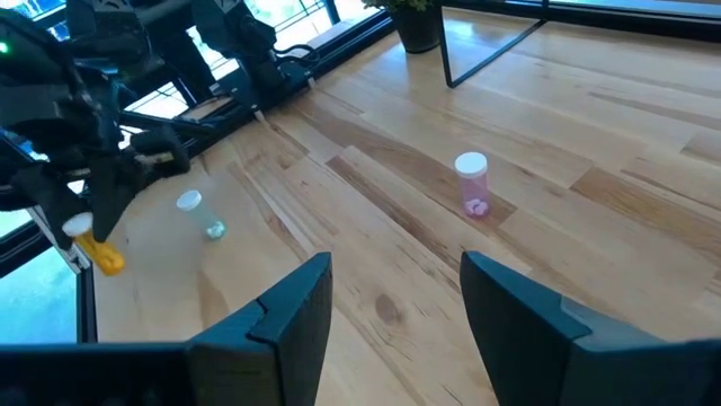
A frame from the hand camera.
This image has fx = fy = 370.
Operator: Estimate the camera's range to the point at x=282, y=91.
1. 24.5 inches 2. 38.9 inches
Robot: 1
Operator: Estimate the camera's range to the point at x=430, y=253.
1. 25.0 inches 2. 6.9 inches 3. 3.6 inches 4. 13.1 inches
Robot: 4
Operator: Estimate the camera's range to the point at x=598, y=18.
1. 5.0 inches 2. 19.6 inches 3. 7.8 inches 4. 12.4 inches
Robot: 2
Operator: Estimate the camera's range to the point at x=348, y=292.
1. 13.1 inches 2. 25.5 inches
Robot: 1
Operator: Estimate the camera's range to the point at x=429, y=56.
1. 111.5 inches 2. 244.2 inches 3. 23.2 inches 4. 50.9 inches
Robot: 3
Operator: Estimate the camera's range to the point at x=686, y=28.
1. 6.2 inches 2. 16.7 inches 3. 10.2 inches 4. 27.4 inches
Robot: 2
